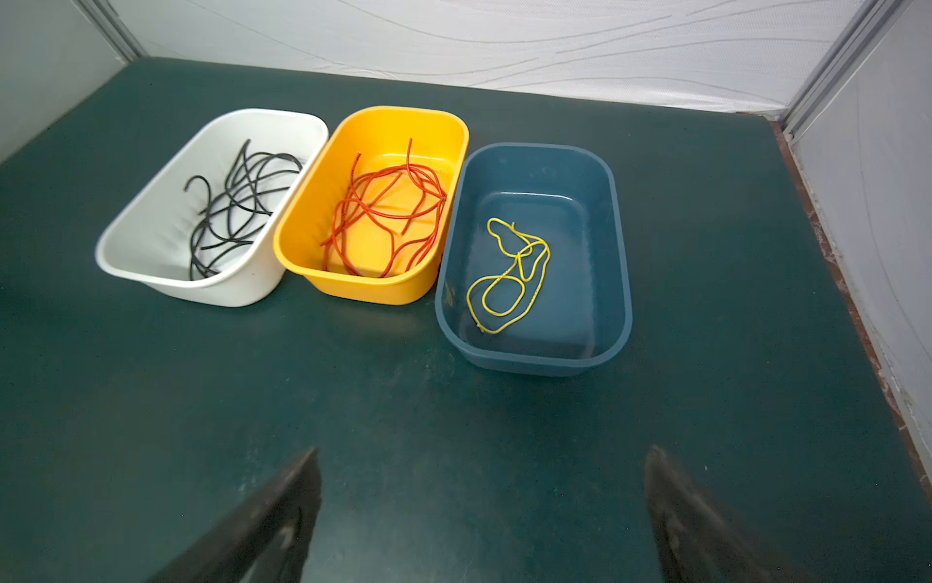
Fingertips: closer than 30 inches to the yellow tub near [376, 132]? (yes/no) yes
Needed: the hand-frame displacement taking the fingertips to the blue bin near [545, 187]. right: 3.3 inches / up: 0.0 inches / forward: 14.0 inches
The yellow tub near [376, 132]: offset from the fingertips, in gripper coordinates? left: 5.3 inches / up: 2.3 inches / forward: 16.3 inches
